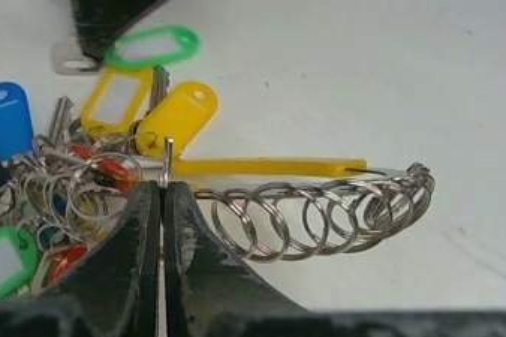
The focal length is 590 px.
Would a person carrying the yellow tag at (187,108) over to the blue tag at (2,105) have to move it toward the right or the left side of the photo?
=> left
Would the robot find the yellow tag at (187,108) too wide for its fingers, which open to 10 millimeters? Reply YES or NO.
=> YES
